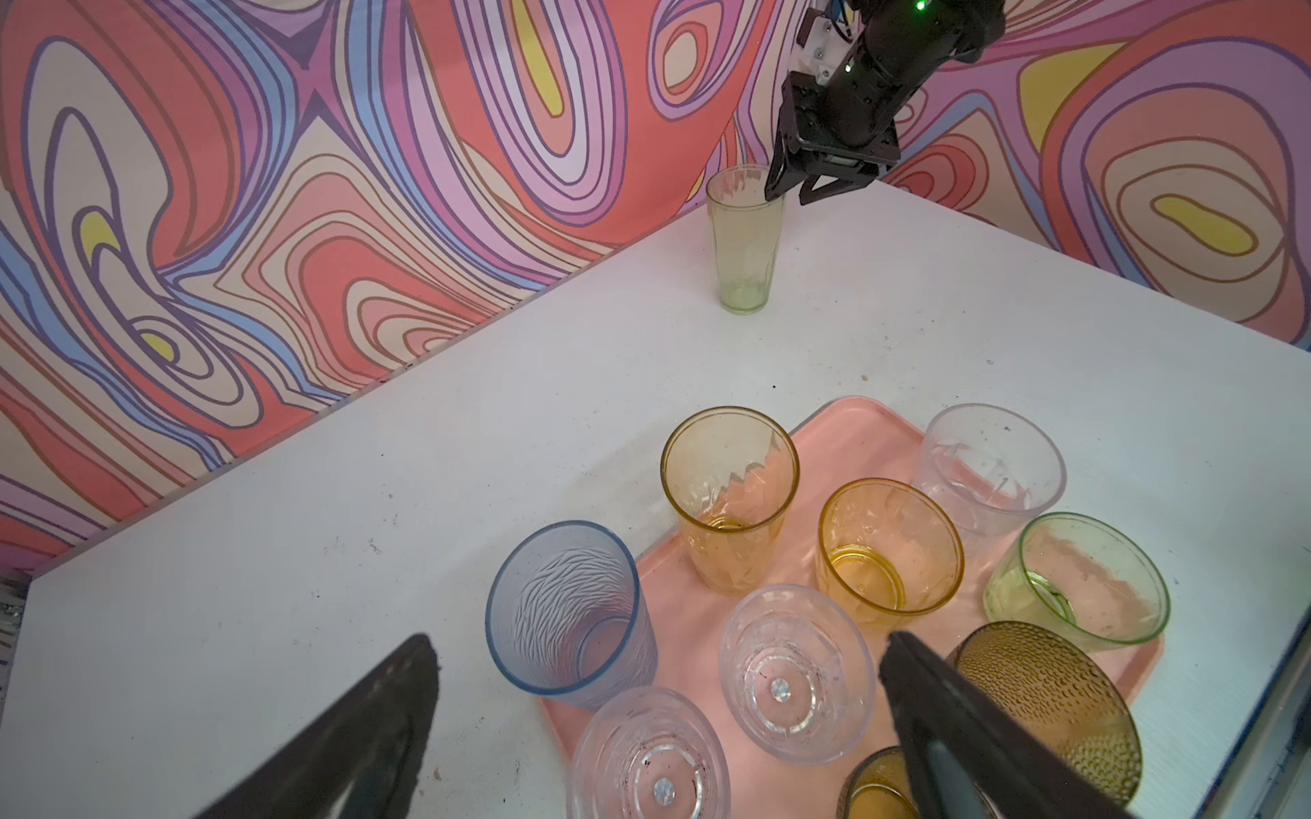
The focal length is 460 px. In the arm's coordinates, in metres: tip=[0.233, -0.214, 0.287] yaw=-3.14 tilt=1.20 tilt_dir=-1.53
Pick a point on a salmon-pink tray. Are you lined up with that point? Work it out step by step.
Salmon-pink tray: at (661, 588)
Where the gripper would land if it went straight down: (702, 784)
Offset right in the picture ≈ -0.026 m
Offset up in the picture ≈ 0.119 m
Picture right, in the arm's axes = (cos(yaw), sin(yaw)) = (cos(-3.14), sin(-3.14)) = (-1.000, -0.002)
Picture up, in the arm's axes = (-sin(yaw), cos(yaw)) = (0.002, -1.000)
Move = offset right · picture right + offset up · picture up = -0.026 · (-1.000, -0.002) + 0.119 · (0.002, -1.000) = (0.026, -0.119) m
New position = tip + move = (0.233, -0.214) + (0.026, -0.119) = (0.259, -0.333) m
Distance to move = √(0.026² + (-0.119)²) = 0.122 m
Lined up (within 0.02 m)? 0.122 ≥ 0.02, so no
